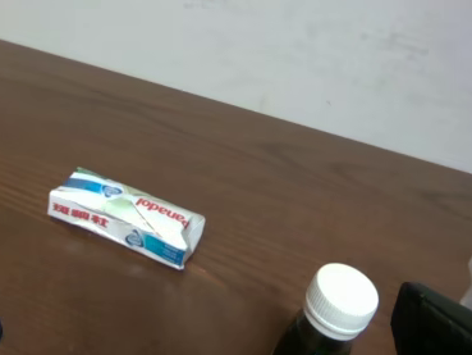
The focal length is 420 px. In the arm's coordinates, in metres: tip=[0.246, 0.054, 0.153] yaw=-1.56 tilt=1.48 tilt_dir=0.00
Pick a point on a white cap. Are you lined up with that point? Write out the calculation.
White cap: at (339, 300)
Spot straight below the gripper: below the picture
Gap right in the picture ≈ 0.081 m
Gap up in the picture ≈ 0.059 m
Picture right, in the arm's axes = (cos(yaw), sin(yaw)) = (cos(-1.56), sin(-1.56)) = (0.011, -1.000)
Picture up, in the arm's axes = (-sin(yaw), cos(yaw)) = (1.000, 0.011)
Move = gap right × picture right + gap up × picture up = 0.081 × (0.011, -1.000) + 0.059 × (1.000, 0.011) = (0.060, -0.080) m
New position = tip + move = (0.246, 0.054) + (0.060, -0.080) = (0.306, -0.026) m
Length of the move = √(0.060² + (-0.080)²) = 0.100 m
Lined up (within 0.02 m)? 0.100 ≥ 0.02, so no
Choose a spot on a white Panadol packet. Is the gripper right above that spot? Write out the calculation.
White Panadol packet: at (125, 218)
Spot straight below the gripper: below the picture
Gap right in the picture ≈ -0.020 m
Gap up in the picture ≈ 0.188 m
Picture right, in the arm's axes = (cos(yaw), sin(yaw)) = (cos(-1.56), sin(-1.56)) = (0.011, -1.000)
Picture up, in the arm's axes = (-sin(yaw), cos(yaw)) = (1.000, 0.011)
Move = gap right × picture right + gap up × picture up = -0.020 × (0.011, -1.000) + 0.188 × (1.000, 0.011) = (0.188, 0.022) m
New position = tip + move = (0.246, 0.054) + (0.188, 0.022) = (0.434, 0.076) m
Length of the move = √(0.188² + 0.022²) = 0.189 m
Lined up (within 0.02 m)? 0.189 ≥ 0.02, so no
